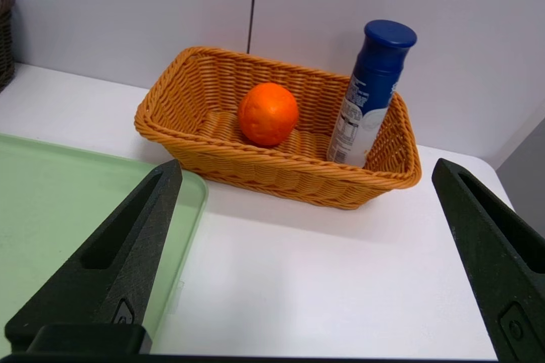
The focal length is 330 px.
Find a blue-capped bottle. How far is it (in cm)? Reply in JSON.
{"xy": [390, 38], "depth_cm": 29.0}
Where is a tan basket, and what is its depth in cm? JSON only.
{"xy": [186, 115], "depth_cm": 41.1}
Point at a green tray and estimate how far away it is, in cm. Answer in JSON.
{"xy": [38, 190], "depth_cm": 34.0}
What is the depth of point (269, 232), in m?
0.354
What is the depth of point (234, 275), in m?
0.314
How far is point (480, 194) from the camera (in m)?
0.098
